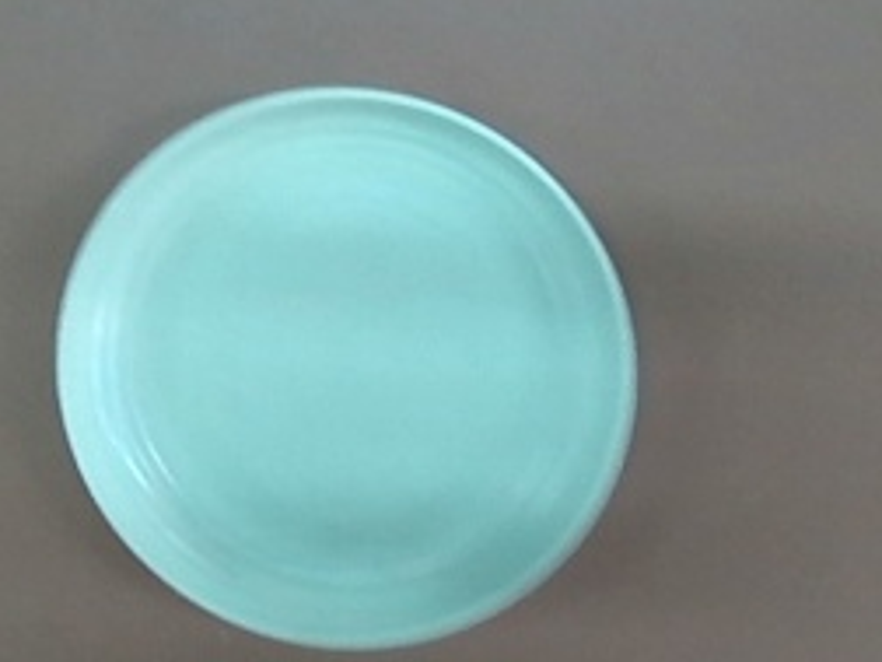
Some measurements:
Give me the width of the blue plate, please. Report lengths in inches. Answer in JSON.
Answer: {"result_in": 8}
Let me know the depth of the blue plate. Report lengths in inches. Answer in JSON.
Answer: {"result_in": 19}
